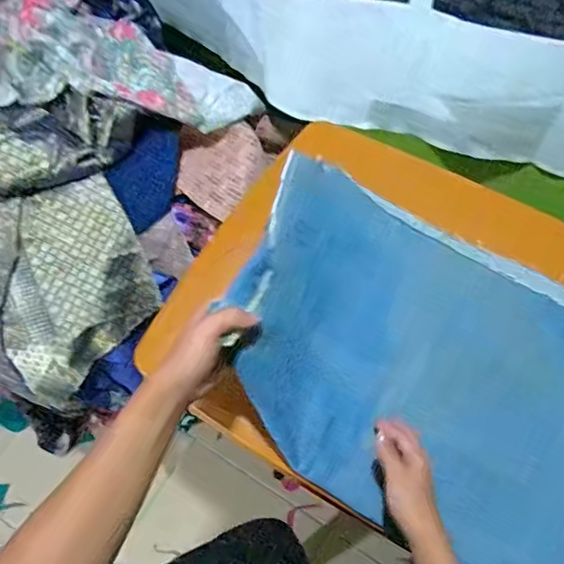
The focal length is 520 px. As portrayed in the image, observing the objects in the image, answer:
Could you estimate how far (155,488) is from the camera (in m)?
1.287

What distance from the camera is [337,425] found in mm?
584

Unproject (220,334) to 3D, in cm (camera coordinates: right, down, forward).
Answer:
(-5.0, 4.6, 44.1)

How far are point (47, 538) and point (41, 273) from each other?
0.529 metres

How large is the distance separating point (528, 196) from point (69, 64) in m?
0.781

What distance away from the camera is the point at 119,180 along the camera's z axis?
0.884m

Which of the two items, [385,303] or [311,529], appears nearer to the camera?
[385,303]

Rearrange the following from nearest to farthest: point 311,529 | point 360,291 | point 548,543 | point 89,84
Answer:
point 548,543
point 360,291
point 89,84
point 311,529

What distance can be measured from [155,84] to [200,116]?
0.084m

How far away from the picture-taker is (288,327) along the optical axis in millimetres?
584

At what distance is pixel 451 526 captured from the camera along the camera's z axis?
553mm

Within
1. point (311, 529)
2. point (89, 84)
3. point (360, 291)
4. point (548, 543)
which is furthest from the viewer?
point (311, 529)

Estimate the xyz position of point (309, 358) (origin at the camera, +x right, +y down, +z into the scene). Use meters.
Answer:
(0.033, 0.090, 0.588)

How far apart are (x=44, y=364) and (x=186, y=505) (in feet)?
2.180

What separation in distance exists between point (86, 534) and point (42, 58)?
70.3 centimetres

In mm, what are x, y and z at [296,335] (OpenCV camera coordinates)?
(18, 63, 588)

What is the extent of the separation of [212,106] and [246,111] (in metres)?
0.070

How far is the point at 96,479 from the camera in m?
0.407

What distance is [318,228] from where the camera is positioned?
0.653 m

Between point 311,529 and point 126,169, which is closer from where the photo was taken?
point 126,169

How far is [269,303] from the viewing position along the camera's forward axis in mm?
576

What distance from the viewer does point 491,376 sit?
635mm

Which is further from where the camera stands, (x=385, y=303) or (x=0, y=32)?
(x=0, y=32)
